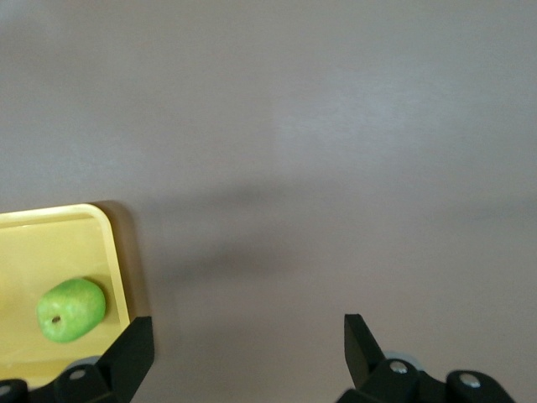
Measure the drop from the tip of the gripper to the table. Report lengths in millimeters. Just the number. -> 276
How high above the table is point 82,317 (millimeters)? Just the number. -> 62
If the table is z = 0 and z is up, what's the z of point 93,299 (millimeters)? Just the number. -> 42
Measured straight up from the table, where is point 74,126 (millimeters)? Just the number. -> 0
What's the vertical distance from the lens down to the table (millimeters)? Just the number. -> 426
